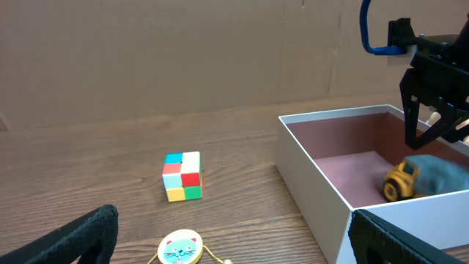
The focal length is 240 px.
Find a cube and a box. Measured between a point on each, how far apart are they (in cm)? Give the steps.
Cube: at (181, 169), depth ≈ 32.2 cm
Box: at (342, 146), depth ≈ 41.1 cm
Gap in the image plane ≈ 26.0 cm
Depth gap = 41.1 - 32.2 = 8.9 cm
Distance = sqrt(gap in the image plane^2 + depth gap^2) = sqrt(26.0^2 + 8.9^2) = 27.5 cm
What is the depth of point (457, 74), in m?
0.202
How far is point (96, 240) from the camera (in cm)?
8.1
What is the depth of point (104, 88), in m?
0.545
